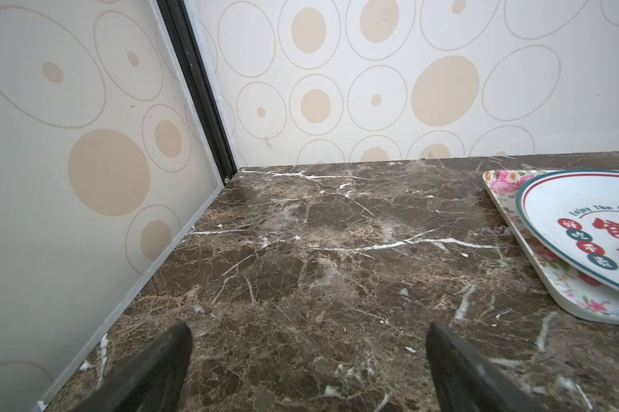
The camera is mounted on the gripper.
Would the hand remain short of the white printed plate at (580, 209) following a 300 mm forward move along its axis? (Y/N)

N

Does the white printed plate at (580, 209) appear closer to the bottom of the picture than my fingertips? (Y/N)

N

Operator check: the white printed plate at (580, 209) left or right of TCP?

right

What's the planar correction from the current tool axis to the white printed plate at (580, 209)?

right: 309 mm; down: 34 mm

